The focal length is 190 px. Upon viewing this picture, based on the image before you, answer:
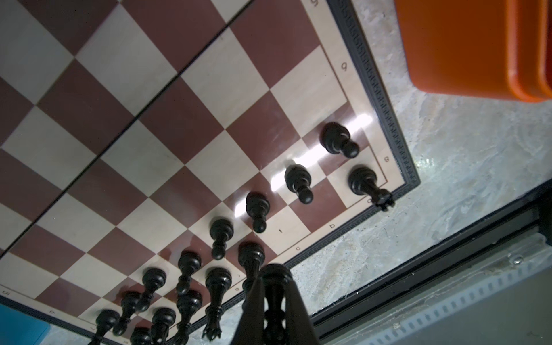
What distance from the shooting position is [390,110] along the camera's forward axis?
0.113 meters

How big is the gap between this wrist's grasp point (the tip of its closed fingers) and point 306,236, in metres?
0.059

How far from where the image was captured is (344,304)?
21.3 cm

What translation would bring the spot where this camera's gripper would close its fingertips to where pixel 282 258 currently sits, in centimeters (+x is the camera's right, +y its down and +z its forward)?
(0.9, 0.9, 5.9)

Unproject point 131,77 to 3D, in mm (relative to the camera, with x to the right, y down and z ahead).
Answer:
(-67, -44, 92)

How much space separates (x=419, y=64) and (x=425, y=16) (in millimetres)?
23

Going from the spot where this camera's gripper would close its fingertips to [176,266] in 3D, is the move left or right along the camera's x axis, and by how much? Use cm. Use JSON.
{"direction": "left", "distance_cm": 7.0}

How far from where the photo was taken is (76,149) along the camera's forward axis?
0.102m

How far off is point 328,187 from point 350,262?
0.328 ft

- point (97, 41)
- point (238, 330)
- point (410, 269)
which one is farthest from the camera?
point (410, 269)

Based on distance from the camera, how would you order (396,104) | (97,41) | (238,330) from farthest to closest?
1. (396,104)
2. (97,41)
3. (238,330)

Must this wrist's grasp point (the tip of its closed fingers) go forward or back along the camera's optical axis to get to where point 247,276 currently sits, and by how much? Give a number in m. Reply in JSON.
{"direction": "forward", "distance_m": 0.035}

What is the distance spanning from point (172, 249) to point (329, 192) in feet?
0.378

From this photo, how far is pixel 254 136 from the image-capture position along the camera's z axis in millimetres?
110

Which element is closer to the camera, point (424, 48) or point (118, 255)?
point (424, 48)

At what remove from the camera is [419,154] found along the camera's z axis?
5.77 inches

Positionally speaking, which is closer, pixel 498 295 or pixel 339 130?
pixel 339 130

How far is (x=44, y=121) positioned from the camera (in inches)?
3.75

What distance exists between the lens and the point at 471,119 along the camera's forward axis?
13.9cm

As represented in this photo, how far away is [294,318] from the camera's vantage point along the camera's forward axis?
6.9cm

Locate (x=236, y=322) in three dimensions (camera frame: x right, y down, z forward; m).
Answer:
(-0.038, 0.144, 0.207)

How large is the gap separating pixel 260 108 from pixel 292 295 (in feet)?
0.279

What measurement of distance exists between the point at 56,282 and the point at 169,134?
138 millimetres

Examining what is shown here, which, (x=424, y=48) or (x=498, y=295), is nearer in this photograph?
(x=424, y=48)

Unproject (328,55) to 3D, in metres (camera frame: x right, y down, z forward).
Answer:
(0.028, -0.057, 0.097)

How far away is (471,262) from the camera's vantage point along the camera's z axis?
0.205 metres

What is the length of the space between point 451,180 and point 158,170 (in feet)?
0.718
